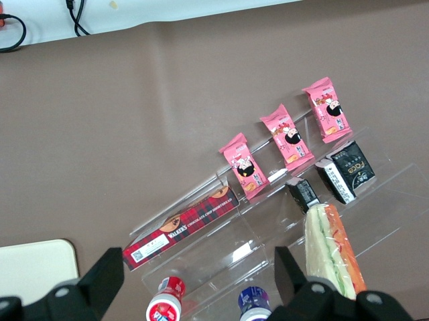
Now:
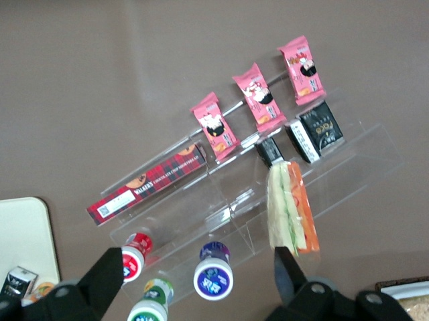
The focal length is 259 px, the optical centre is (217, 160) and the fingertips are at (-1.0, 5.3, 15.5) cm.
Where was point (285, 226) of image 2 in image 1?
[332, 274]
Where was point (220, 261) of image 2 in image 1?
[264, 311]
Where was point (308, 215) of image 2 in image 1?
[353, 261]
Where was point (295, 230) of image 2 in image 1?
[342, 278]
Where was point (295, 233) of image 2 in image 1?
[343, 281]
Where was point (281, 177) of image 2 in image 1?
[320, 221]
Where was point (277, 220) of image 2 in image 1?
[321, 267]
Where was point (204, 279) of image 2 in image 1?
out of view
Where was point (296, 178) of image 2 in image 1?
[335, 222]
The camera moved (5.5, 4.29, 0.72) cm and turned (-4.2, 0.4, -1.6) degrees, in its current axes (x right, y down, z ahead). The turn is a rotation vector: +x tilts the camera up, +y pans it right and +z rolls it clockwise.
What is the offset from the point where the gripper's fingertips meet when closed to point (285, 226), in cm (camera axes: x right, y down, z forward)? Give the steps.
In image 1: (332, 274)
Lens distortion: small
Without the rotation = (332, 274) rotated by (4.2, -0.4, 1.6) degrees = (324, 255)
Shift in x = 324 - 285 = 39 px
Pixels from centre = 324 - 217 = 107 px
Depth = (focal length * move right - pixels from centre * move ahead) / shift = (259 * 5.5 - 107 * 0.72) / 39 = (1424.5 - 77.04) / 39 = 1347.46 / 39 = 34.6 cm
Right of the camera = (x - centre x) * depth / focal length = (285 - 217) * 34.6 / 259 = 9.1 cm
Down from the camera = (y - centre y) * depth / focal length = (226 - 160) * 34.6 / 259 = 8.8 cm
From the fingertips = (right, down, depth) - fingertips = (9.1, 8.8, 34.6) - (-1.0, 5.3, 15.5) = (10.1, 3.5, 19.1) cm
Between the fingers? no
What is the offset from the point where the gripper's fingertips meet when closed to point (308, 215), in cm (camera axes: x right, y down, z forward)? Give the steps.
In image 1: (353, 261)
Lens distortion: small
Without the rotation = (353, 261) rotated by (4.2, -0.4, 1.6) degrees = (345, 243)
Shift in x = 345 - 308 = 37 px
Pixels from centre = 345 - 217 = 128 px
Depth = (focal length * move right - pixels from centre * move ahead) / shift = (259 * 5.5 - 128 * 0.72) / 37 = (1424.5 - 92.16) / 37 = 1332.34 / 37 = 36.0 cm
Right of the camera = (x - centre x) * depth / focal length = (308 - 217) * 36.0 / 259 = 12.6 cm
Down from the camera = (y - centre y) * depth / focal length = (215 - 160) * 36.0 / 259 = 7.6 cm
From the fingertips = (right, down, depth) - fingertips = (12.6, 7.6, 36.0) - (-1.0, 5.3, 15.5) = (13.6, 2.3, 20.5) cm
Between the fingers? no
